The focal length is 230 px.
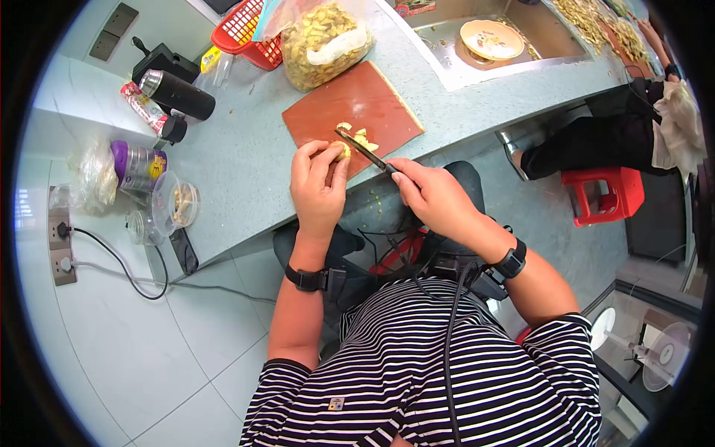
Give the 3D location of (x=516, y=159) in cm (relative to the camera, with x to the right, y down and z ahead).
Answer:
(81.3, -30.7, 100.8)

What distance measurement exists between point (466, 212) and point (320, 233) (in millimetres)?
219

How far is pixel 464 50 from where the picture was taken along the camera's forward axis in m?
0.550

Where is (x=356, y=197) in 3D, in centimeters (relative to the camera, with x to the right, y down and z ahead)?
(-4.4, -10.1, 115.8)

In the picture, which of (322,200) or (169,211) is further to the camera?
(169,211)

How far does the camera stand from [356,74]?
0.370 metres

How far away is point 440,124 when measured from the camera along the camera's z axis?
36.1cm

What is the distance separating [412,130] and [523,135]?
1095 millimetres

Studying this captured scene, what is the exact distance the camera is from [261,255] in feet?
3.035

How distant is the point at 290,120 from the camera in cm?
39.3

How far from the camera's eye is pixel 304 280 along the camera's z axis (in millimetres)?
362

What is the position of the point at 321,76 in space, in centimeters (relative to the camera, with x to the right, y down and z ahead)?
(-7.7, -24.8, 34.4)

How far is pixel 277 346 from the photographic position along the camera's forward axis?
0.341m

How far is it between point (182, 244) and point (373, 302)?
66.4cm

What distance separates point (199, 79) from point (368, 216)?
3.140 feet

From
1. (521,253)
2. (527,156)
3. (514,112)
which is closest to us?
(521,253)

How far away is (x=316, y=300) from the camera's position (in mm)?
379

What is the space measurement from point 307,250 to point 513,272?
31.3 centimetres

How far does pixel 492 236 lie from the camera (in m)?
0.275

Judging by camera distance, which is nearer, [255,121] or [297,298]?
[297,298]

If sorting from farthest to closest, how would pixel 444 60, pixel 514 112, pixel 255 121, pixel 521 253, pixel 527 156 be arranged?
pixel 527 156
pixel 444 60
pixel 255 121
pixel 514 112
pixel 521 253

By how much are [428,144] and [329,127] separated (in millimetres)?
175

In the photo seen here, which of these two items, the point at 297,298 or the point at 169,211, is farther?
the point at 169,211
